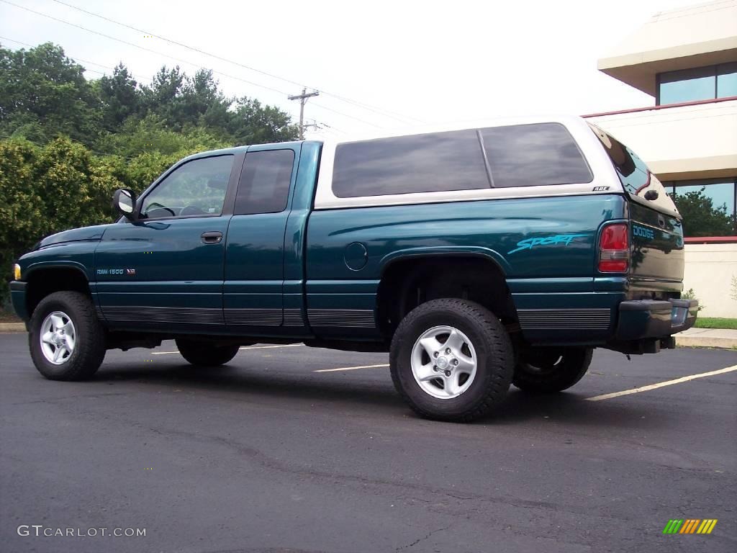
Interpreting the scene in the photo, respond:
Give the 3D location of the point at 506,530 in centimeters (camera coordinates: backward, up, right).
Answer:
(-306, -105, 57)

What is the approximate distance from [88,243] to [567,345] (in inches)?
173

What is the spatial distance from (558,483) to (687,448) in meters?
1.23

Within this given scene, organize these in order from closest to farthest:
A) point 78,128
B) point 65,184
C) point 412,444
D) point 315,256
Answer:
1. point 412,444
2. point 315,256
3. point 65,184
4. point 78,128

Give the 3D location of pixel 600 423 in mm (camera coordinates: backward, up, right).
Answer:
(-5160, -1026, 1619)

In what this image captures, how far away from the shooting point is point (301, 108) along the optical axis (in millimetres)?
41906

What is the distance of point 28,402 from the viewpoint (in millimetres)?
5691

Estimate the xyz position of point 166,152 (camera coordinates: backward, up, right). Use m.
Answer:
(-46.16, 7.74, -12.59)

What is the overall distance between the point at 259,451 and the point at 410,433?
3.35 feet

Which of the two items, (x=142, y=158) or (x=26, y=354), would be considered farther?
(x=142, y=158)

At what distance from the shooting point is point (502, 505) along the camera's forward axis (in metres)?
3.36

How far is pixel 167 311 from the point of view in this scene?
625 centimetres

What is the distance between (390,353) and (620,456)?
1.64 meters

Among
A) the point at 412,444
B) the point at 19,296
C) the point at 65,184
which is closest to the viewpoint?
the point at 412,444

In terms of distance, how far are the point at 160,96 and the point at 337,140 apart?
60.3 m

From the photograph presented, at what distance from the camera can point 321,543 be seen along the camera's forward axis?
9.56ft

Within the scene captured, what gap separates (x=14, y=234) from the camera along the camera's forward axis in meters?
14.0

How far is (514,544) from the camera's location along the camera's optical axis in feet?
9.55

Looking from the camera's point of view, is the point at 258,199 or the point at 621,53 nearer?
the point at 258,199

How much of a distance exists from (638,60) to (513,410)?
644 inches

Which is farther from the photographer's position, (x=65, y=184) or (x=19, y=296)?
(x=65, y=184)

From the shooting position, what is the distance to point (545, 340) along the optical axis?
481cm

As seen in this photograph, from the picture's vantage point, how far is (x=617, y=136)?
18.0 m
